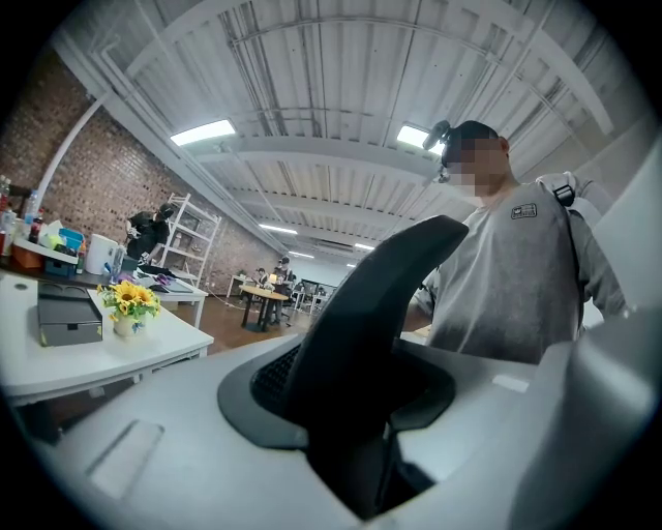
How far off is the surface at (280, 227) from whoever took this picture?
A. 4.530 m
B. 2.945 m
A. 4.530 m
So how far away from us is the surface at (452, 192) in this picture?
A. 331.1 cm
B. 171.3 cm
B. 171.3 cm
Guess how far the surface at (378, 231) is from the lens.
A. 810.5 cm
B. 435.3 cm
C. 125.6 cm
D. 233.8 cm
B. 435.3 cm
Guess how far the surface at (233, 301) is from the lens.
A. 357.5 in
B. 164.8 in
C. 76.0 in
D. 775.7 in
B. 164.8 in
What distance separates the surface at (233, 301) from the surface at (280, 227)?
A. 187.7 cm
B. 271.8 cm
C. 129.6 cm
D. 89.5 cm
B. 271.8 cm
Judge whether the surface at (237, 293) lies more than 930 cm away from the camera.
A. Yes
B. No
B. No
